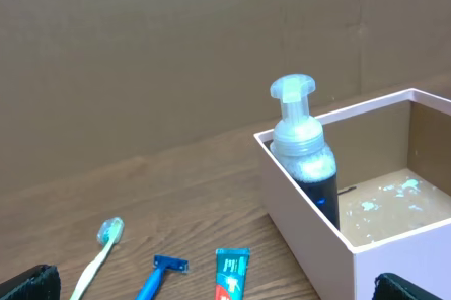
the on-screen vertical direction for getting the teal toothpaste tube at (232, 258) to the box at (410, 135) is up
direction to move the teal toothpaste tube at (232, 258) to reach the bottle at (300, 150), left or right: right
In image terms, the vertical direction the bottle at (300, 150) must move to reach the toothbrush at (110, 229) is down.
